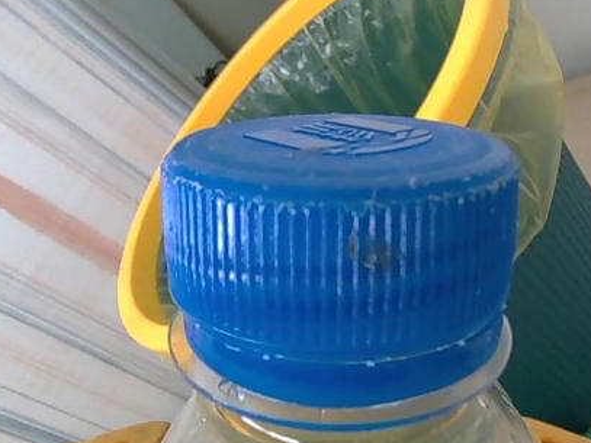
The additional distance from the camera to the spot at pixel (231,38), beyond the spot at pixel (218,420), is 291.9 cm.
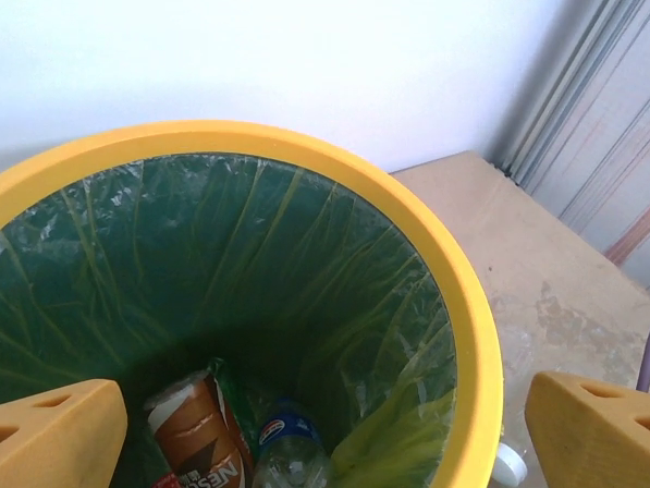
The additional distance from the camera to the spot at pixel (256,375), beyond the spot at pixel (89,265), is 17.7 cm.
